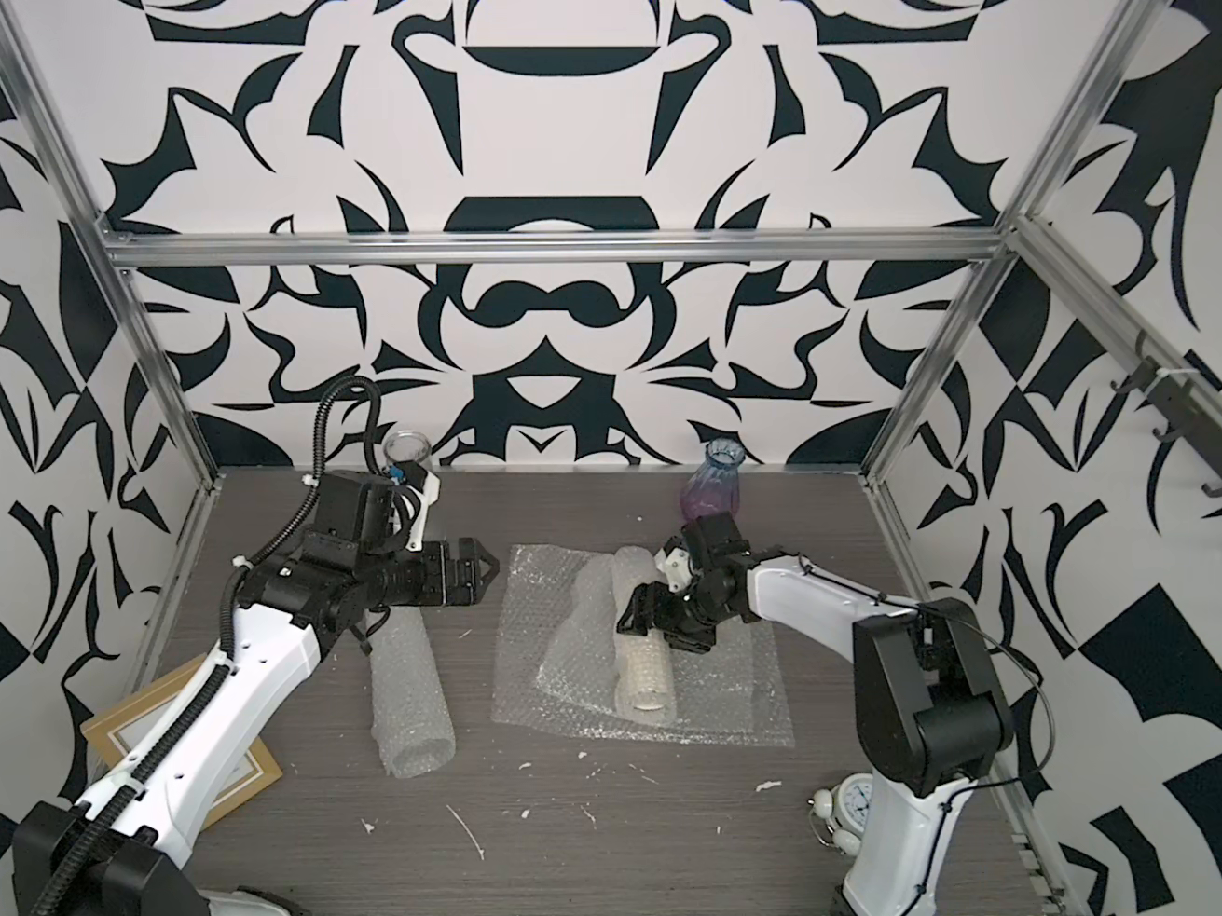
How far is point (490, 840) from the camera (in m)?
0.846
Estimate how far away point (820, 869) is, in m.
0.823
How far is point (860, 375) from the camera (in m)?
1.130
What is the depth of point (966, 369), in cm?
104.8
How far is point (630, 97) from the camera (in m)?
0.813
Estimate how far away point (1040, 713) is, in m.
0.906
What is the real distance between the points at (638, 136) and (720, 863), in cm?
87.3
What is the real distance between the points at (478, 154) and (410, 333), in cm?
27.7
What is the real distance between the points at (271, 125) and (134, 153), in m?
0.179
